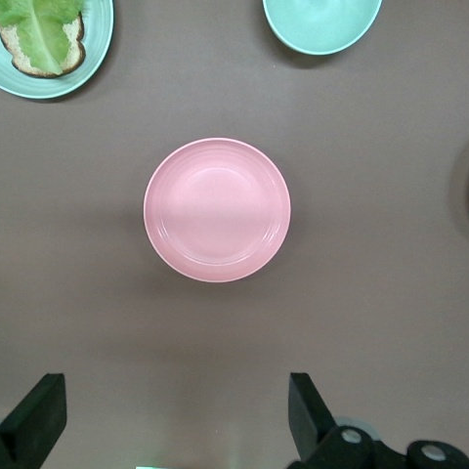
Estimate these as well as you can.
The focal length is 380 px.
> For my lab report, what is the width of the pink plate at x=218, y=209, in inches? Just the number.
7.8
